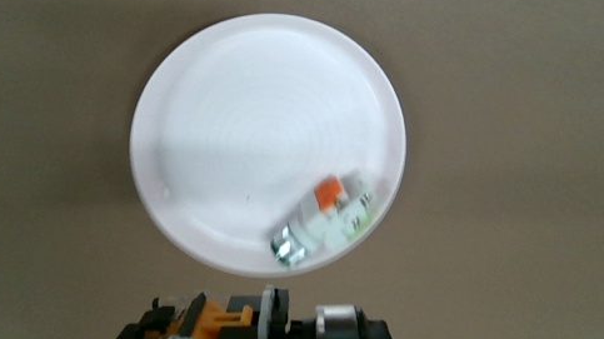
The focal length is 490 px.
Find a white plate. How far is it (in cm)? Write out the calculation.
Location: (268, 104)
Opposite edges: (130, 145), (405, 145)
Span in pixels = 405 - 130 = 275 px
Physical span ≈ 18.5 cm
Distance = focal length * physical span / span in pixels = 490 * 18.5 / 275 = 33.0 cm
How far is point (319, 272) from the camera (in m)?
0.38
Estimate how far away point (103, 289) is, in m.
0.38
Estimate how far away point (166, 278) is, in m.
0.38
